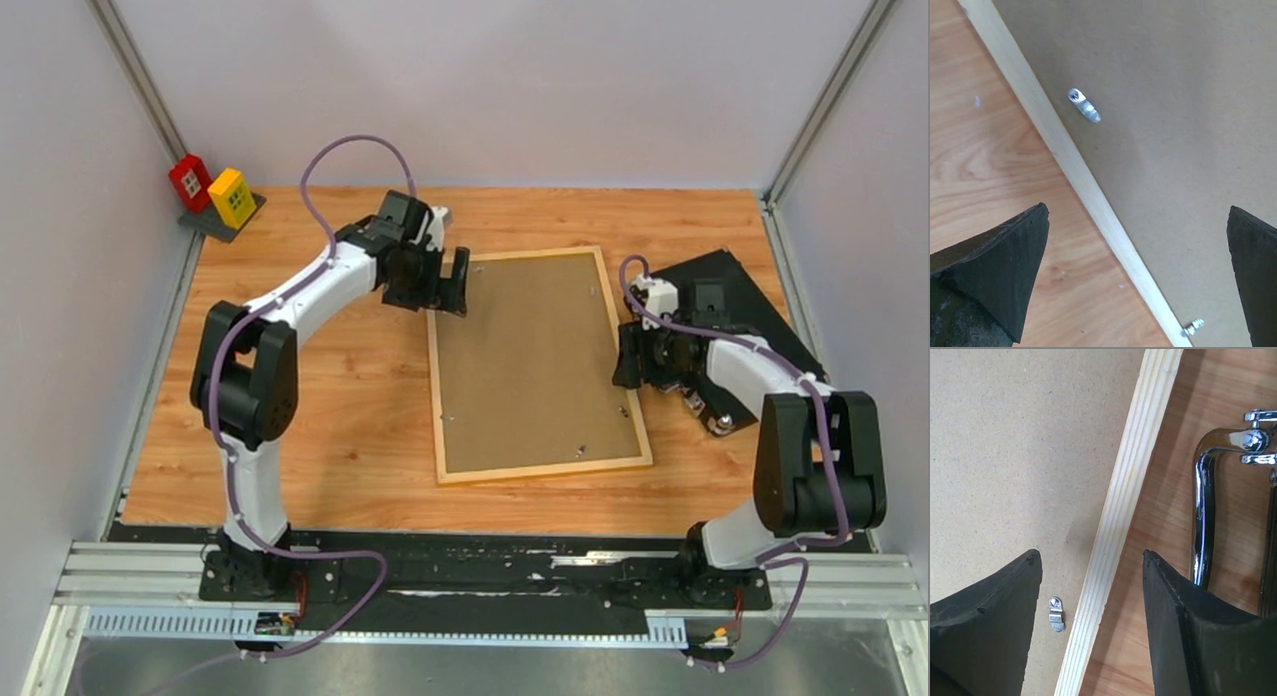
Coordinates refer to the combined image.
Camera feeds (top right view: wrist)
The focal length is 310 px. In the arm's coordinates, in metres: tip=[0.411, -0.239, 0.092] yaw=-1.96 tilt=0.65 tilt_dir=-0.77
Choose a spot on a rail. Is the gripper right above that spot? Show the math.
Rail: at (1066, 155)
Where the gripper would land: (1107, 169)
Error right in the image ≈ -0.028 m
Error up in the image ≈ 0.012 m
Image right, in the arm's axes = (cos(yaw), sin(yaw)) = (cos(-1.96), sin(-1.96)) = (-0.379, -0.925)
Image up, in the arm's axes = (-sin(yaw), cos(yaw)) = (0.925, -0.379)
Move = error right · image right + error up · image up = -0.028 · (-0.379, -0.925) + 0.012 · (0.925, -0.379) = (0.022, 0.021) m
Goal = tip + move = (0.411, -0.239) + (0.022, 0.021) = (0.433, -0.218) m
Distance to move = √(0.022² + 0.021²) = 0.030 m
Lined up (within 0.02 m)? 0.030 ≥ 0.02, so no
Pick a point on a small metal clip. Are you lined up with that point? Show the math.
Small metal clip: at (1084, 105)
Where the gripper would land: (1107, 169)
Error right in the image ≈ -0.015 m
Error up in the image ≈ 0.045 m
Image right, in the arm's axes = (cos(yaw), sin(yaw)) = (cos(-1.96), sin(-1.96)) = (-0.379, -0.925)
Image up, in the arm's axes = (-sin(yaw), cos(yaw)) = (0.925, -0.379)
Move = error right · image right + error up · image up = -0.015 · (-0.379, -0.925) + 0.045 · (0.925, -0.379) = (0.047, -0.003) m
Goal = tip + move = (0.411, -0.239) + (0.047, -0.003) = (0.458, -0.242) m
Distance to move = √(0.047² + (-0.003)²) = 0.047 m
Lined up (within 0.02 m)? 0.047 ≥ 0.02, so no
